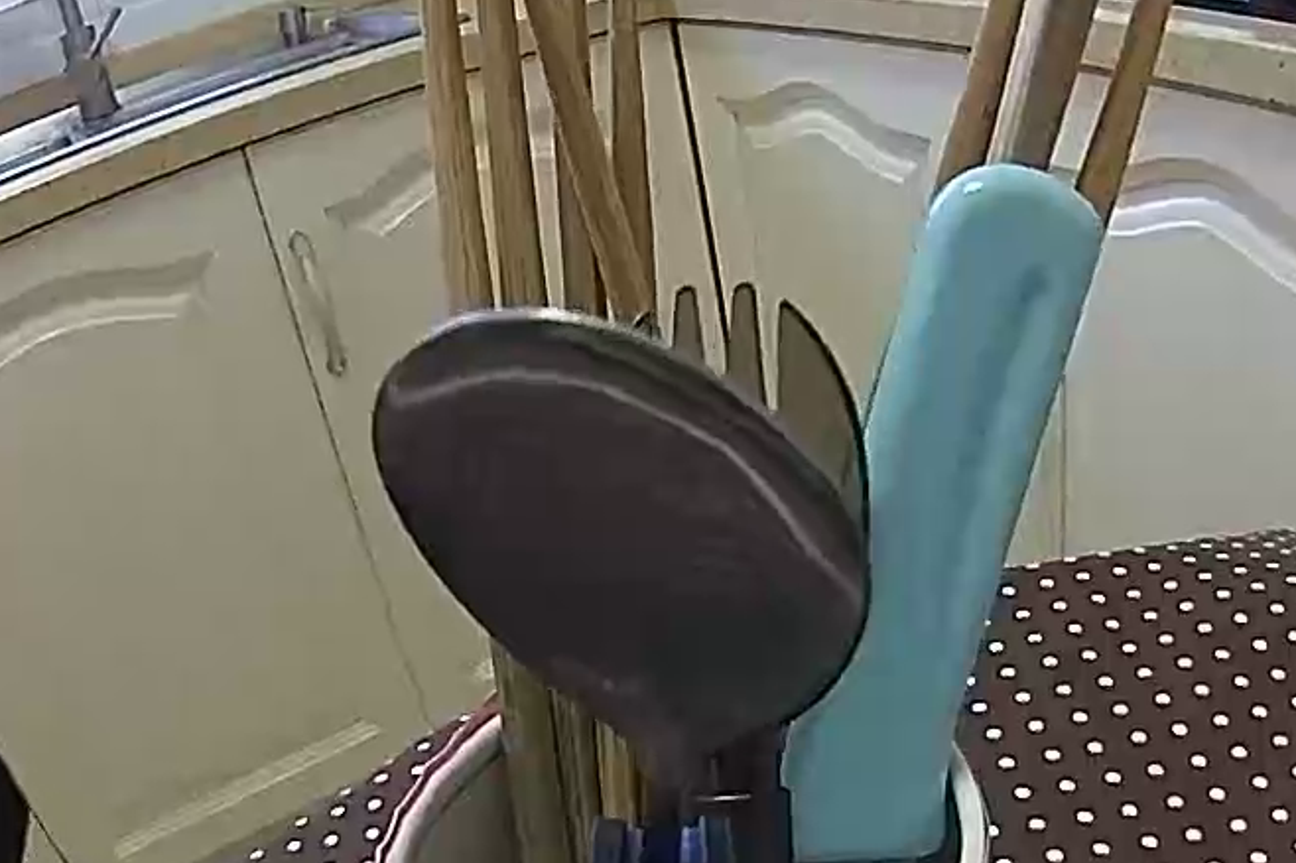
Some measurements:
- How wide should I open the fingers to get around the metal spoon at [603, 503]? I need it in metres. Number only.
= 0.033
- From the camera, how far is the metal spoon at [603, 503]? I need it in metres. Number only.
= 0.113
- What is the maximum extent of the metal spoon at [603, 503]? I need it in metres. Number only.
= 0.051
